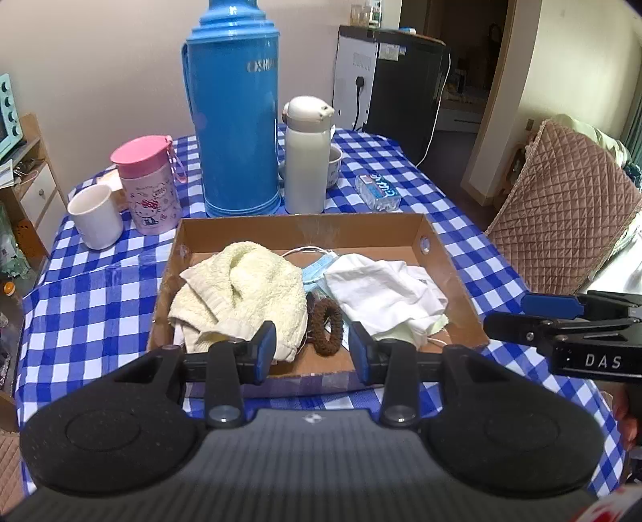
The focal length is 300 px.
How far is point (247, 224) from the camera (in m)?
0.384
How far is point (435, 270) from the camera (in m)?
0.377
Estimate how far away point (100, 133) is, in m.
0.868
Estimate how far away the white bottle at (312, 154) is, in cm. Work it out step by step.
True span ≈ 6.6 cm
Edges: (284, 155), (329, 154)
Span in pixels = √((329 − 284)² + (155 − 154)²) = 45 px
Distance = focal length × true span ÷ span in pixels = 300 × 6.6 ÷ 45 = 44.0 cm
